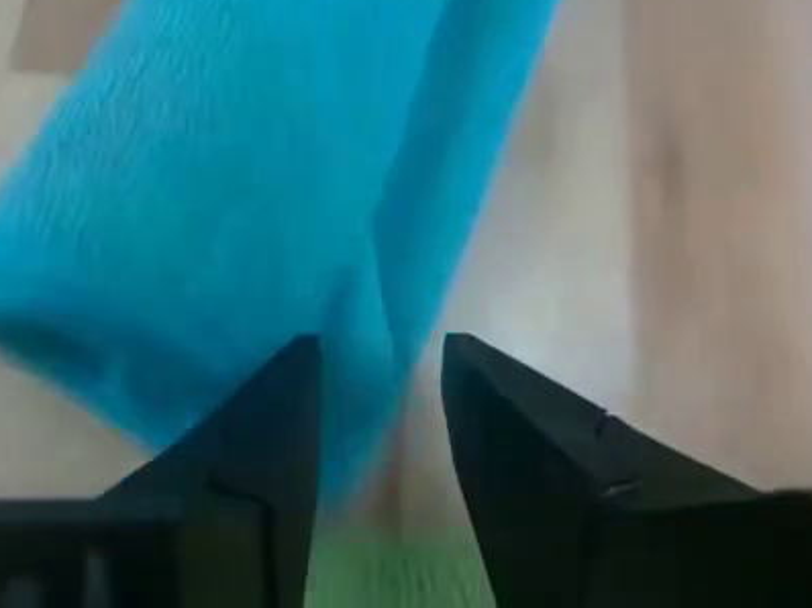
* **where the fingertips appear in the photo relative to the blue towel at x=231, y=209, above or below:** Below
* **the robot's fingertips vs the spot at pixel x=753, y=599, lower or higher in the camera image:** Higher
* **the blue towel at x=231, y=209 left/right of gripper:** Left
